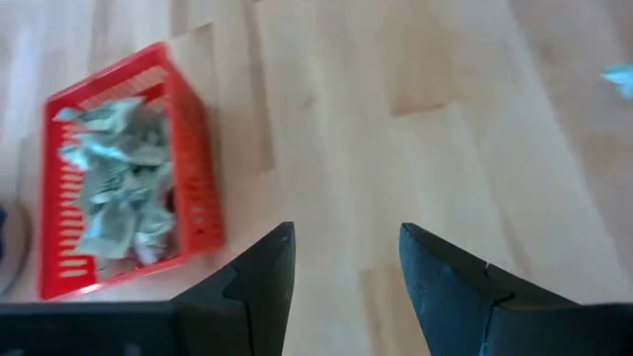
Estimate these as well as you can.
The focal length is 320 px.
After going 18 centimetres forward, am I still short of the point near (8, 246)? nope
In the wrist camera image, what side-to-side and up-down translation aligns the tool tip with the point near (8, 246)? 27.5 centimetres to the left / 8.9 centimetres down
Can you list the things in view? Red basket, pale crumpled packets, wooden surface, dark gripper jaws, partial round object, small blue-green item
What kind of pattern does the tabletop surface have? Light wood grain in planks
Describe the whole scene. A gripper with two dark jaws is held over a light wooden surface. On the left is a red plastic basket with crumpled, pale greenish packets inside, and part of a round object shows at the left edge. A small blue-green item is partly visible at the right edge, and much of the surface between is empty.
